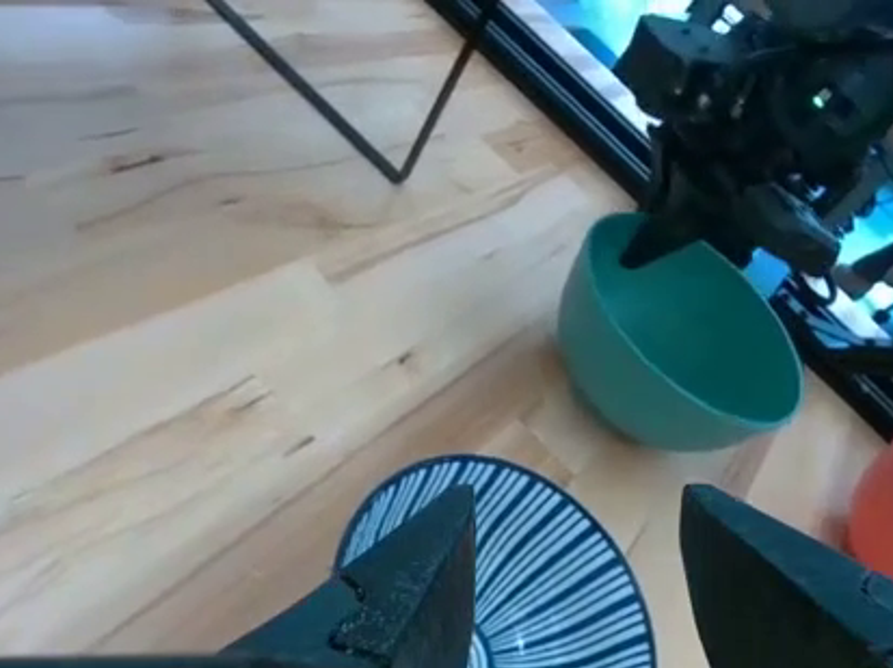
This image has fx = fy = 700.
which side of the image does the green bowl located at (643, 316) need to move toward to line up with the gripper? Left.
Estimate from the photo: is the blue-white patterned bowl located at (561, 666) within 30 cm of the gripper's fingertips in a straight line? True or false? True.
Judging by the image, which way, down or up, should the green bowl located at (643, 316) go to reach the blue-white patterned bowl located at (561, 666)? Down.
